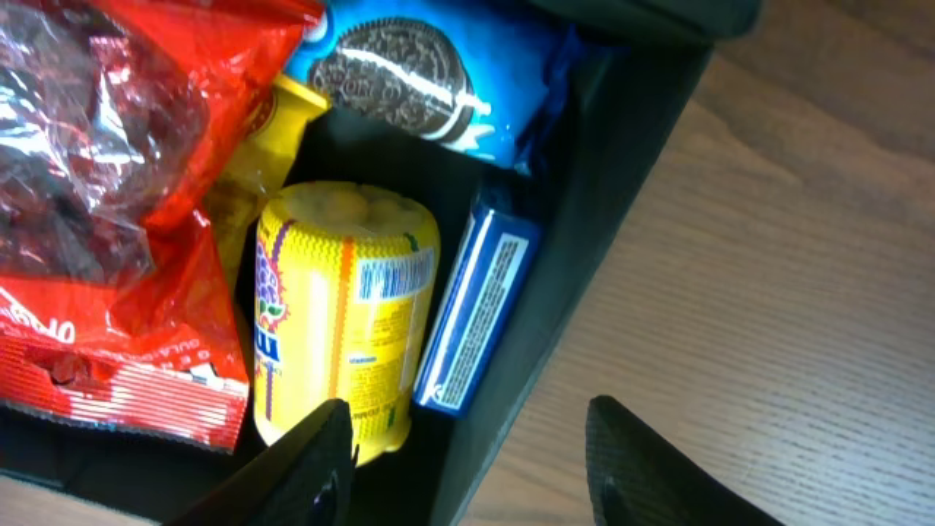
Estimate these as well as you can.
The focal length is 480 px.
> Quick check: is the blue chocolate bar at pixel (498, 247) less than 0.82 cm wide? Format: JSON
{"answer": false}
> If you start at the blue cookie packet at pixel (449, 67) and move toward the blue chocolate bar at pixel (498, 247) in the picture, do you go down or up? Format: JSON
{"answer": "down"}
